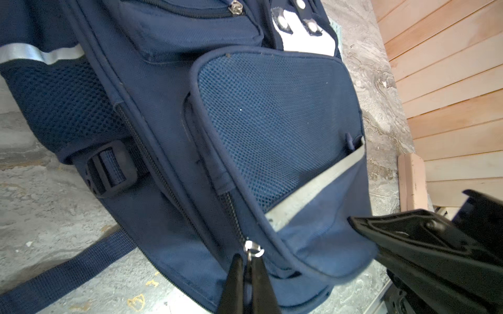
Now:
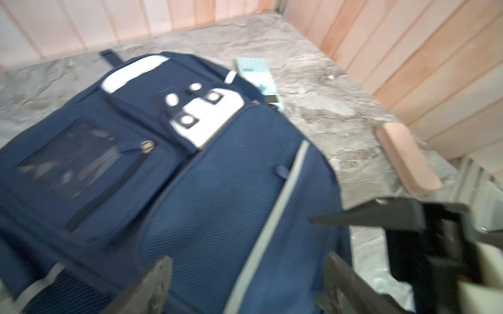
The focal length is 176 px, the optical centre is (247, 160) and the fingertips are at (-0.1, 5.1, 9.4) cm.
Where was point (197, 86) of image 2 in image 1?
[301, 5]
